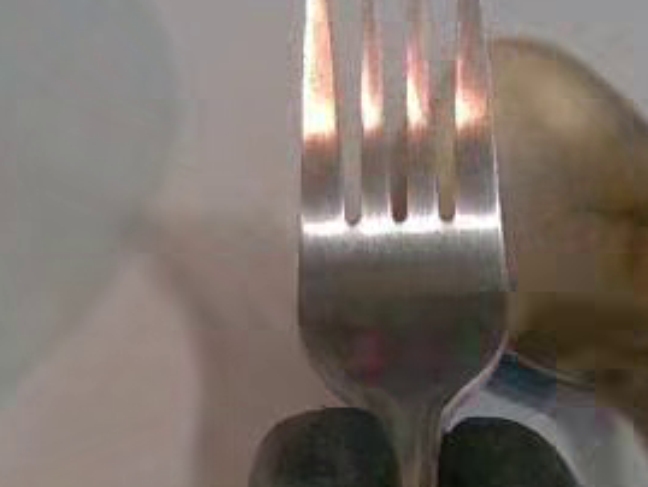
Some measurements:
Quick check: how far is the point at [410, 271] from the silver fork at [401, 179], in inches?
About 0.5 in.
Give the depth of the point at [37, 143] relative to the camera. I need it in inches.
The depth is 6.7 in.
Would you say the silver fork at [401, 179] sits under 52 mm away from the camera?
no
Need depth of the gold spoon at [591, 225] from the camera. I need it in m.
Somewhere near 0.138 m.
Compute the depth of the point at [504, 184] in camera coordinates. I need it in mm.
The depth is 141 mm.
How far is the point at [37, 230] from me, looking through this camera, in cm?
15.8 cm.
